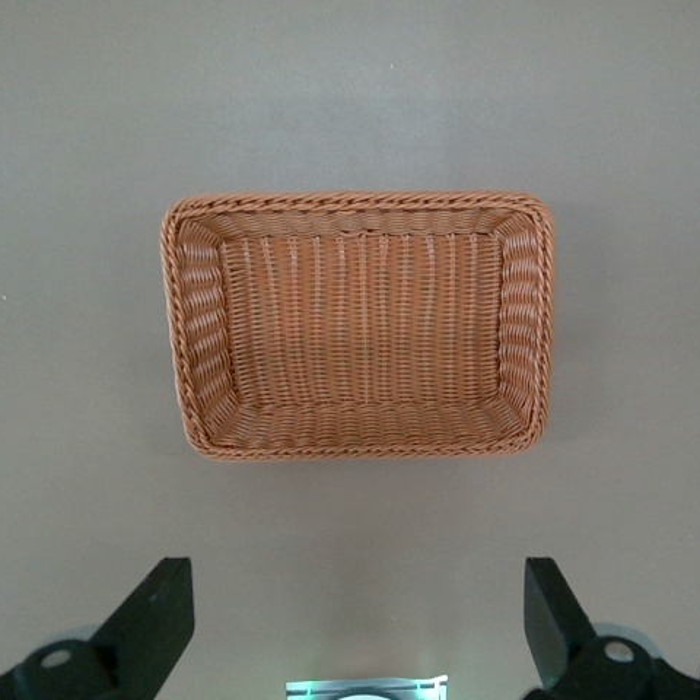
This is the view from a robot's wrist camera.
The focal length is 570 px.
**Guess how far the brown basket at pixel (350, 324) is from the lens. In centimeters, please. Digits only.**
56.8

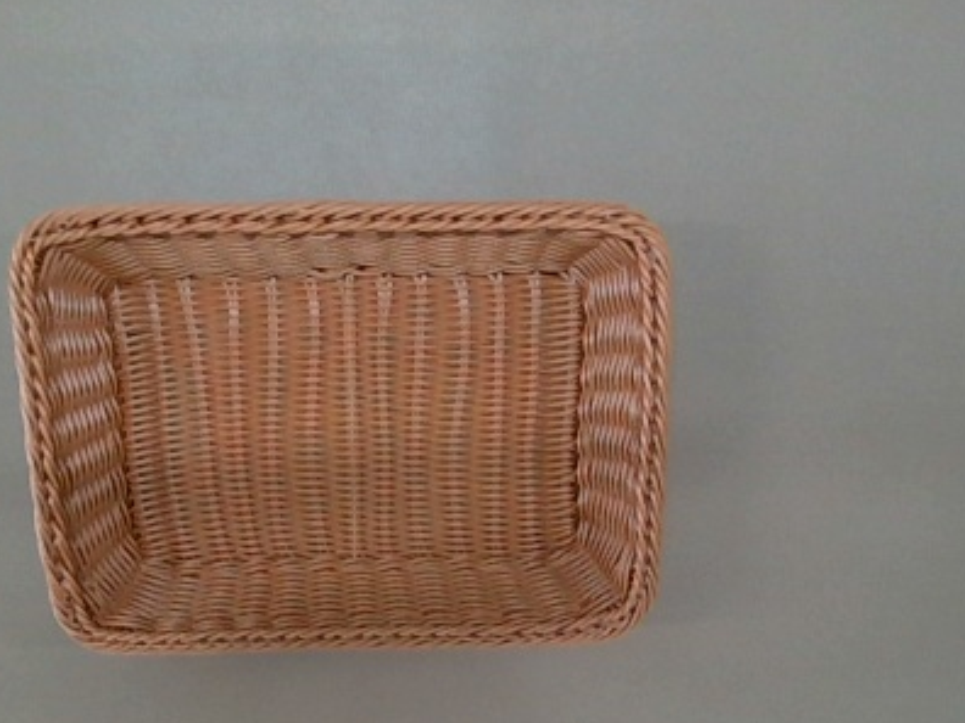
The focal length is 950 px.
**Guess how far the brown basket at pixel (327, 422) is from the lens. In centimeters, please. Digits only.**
56.6

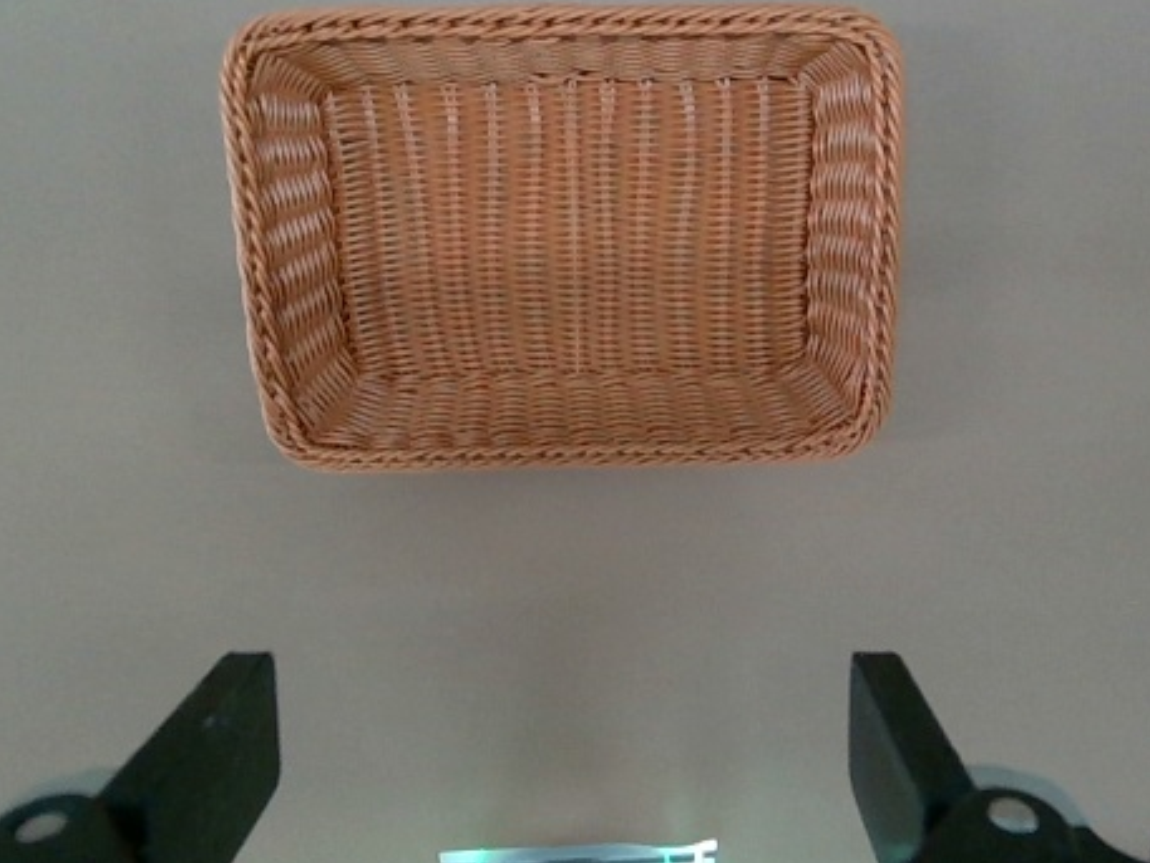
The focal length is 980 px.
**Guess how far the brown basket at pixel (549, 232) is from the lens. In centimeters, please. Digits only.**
56.6

